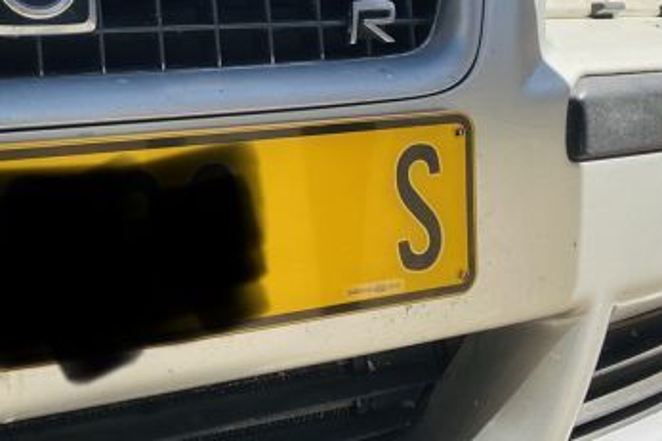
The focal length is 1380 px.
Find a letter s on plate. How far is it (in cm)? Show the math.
Location: (418, 207)
Endpoints: (416, 144), (422, 272)
Size in pixels = sqrt((422 - 416)^2 + (272 - 144)^2) = 128 px
True size: about 8.9 cm
Depth = focal length * true size / size in pixels = 1380 * 8.9 / 128 = 96.0 cm
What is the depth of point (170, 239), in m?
0.886
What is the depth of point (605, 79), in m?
1.028
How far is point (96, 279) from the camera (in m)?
0.871
